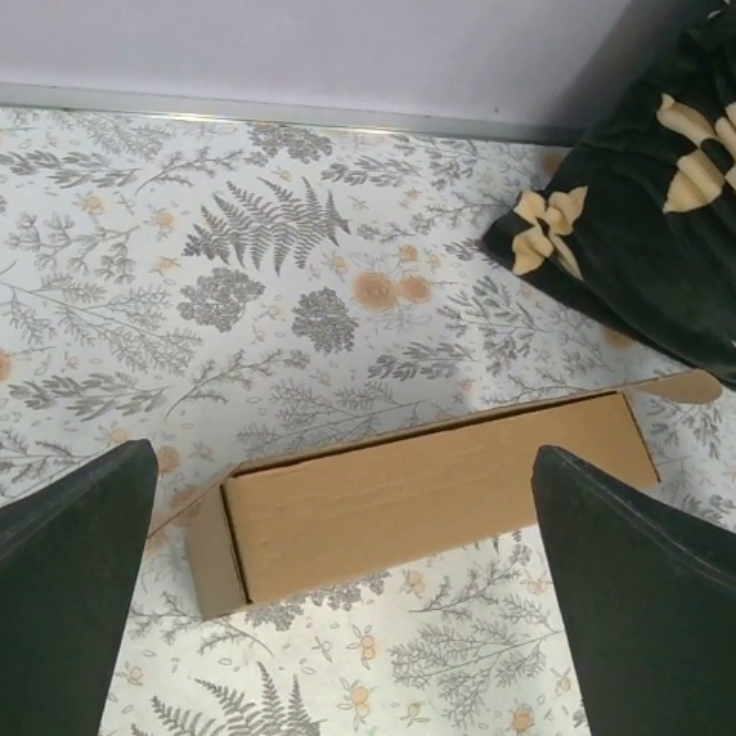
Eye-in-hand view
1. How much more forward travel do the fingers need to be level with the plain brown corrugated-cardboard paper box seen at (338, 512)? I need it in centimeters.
It's 8 cm.
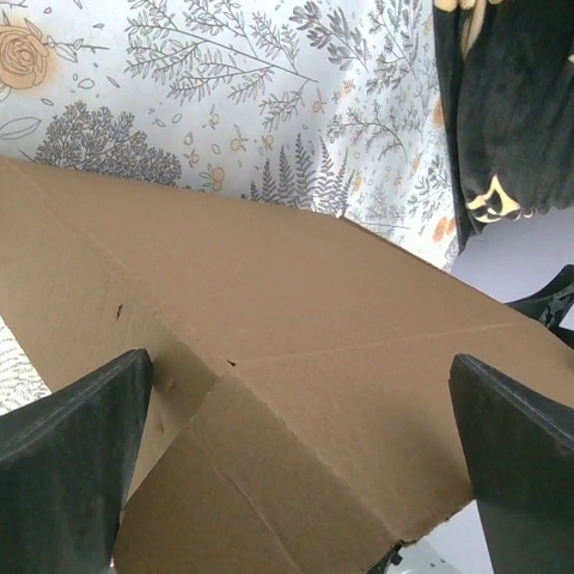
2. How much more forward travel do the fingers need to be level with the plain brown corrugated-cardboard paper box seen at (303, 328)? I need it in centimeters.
It's 2 cm.
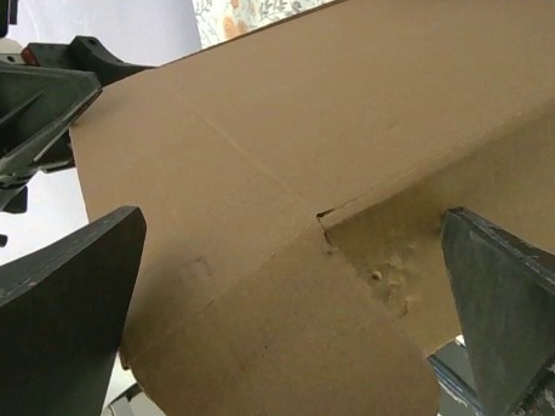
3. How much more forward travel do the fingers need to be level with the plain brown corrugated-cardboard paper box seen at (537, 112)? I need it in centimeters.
It's 3 cm.
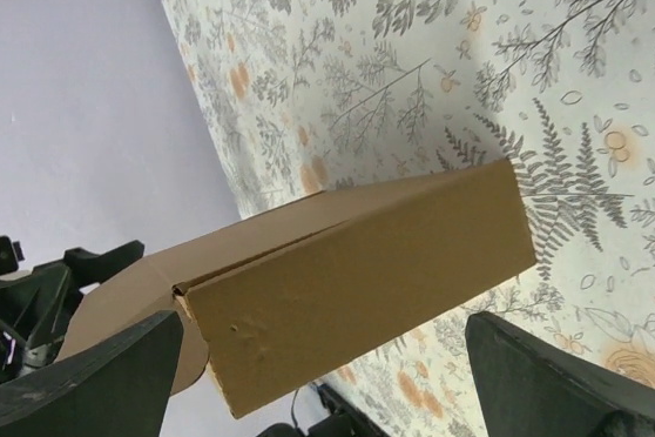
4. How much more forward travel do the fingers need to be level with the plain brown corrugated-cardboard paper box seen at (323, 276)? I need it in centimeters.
It's 6 cm.
